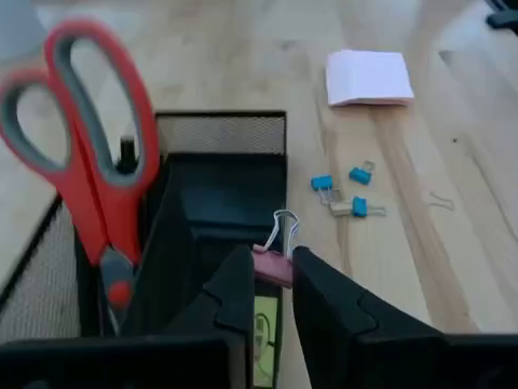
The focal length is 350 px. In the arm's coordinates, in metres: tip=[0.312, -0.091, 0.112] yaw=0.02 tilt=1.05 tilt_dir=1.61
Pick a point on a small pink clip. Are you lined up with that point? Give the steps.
Small pink clip: pixel (270, 266)
Where the gripper would land if lowered straight down: (267, 365)
Offset right in the picture ≈ -0.001 m
Offset up in the picture ≈ -0.006 m, after correcting for the viewing angle (in raw pixels, the point is above the landing spot)
Picture right, in the arm's axes = (cos(yaw), sin(yaw)) = (cos(0.02), sin(0.02)) = (1.000, 0.020)
Picture up, in the arm's axes = (-sin(yaw), cos(yaw)) = (-0.020, 1.000)
Move = offset right * picture right + offset up * picture up = -0.001 * (1.000, 0.020) + (-0.006) * (-0.020, 1.000) = (-0.001, -0.006) m
Target = tip + move = (0.312, -0.091) + (-0.001, -0.006) = (0.311, -0.097) m
Length of the move = sqrt((-0.001)^2 + (-0.006)^2) = 0.006 m
Lined up (within 0.02 m)? 0.006 < 0.02, so yes
